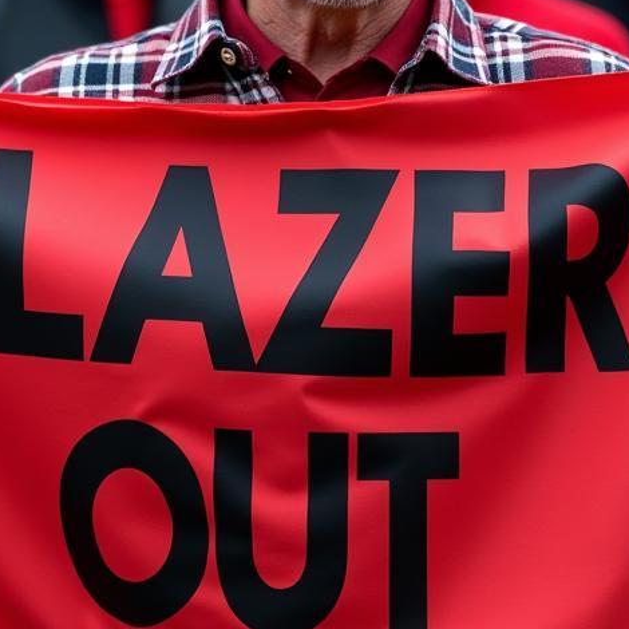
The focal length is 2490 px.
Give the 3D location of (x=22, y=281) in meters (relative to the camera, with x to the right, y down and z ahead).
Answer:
(-0.38, -0.04, 3.24)

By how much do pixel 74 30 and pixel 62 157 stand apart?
171 centimetres

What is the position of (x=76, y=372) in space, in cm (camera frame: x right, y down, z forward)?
(-31, 7, 320)

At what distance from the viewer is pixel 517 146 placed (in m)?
3.20

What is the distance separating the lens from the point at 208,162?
3232 mm

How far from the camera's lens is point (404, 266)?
315 centimetres

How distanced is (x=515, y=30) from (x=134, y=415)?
2.43ft

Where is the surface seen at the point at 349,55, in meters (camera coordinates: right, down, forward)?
(0.05, -0.34, 3.30)

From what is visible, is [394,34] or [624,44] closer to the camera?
[394,34]

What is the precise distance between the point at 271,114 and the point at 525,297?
15.8 inches

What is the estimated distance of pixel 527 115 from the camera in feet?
10.5

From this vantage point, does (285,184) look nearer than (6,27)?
Yes

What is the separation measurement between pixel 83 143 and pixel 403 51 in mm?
441

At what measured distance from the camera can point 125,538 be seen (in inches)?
125

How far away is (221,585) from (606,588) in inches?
18.9

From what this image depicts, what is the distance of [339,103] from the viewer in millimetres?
3174

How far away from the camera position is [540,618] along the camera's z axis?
10.1 ft

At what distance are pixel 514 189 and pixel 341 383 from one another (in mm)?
336

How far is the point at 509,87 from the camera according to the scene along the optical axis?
3.19 meters

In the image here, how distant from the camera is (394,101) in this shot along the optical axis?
124 inches
